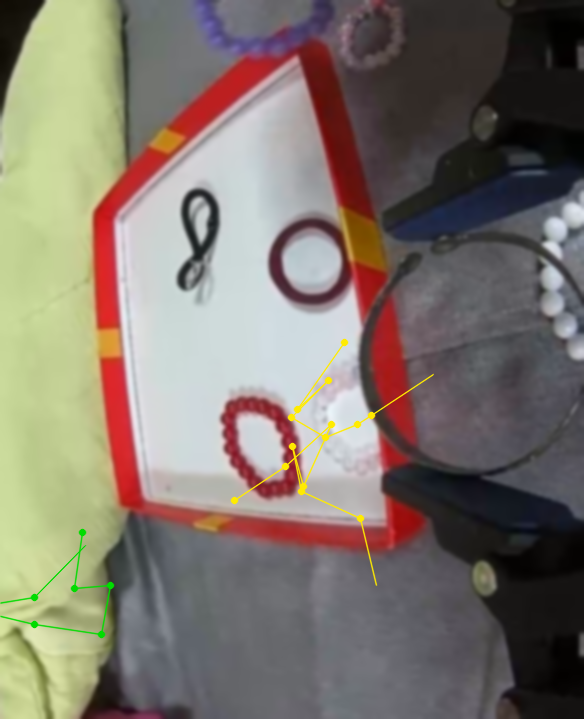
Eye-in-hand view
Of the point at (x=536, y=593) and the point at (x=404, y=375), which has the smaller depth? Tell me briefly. That would be the point at (x=536, y=593).
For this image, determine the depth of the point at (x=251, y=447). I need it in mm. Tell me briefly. Approximately 289 millimeters.
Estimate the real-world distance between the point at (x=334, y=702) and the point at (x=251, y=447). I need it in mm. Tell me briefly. ~177 millimeters
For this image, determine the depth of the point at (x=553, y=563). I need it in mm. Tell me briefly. 67 millimeters or so.
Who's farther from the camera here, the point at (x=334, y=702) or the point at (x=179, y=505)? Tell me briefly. My answer is the point at (x=179, y=505).
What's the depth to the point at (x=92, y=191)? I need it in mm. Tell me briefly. It's about 400 millimeters away.
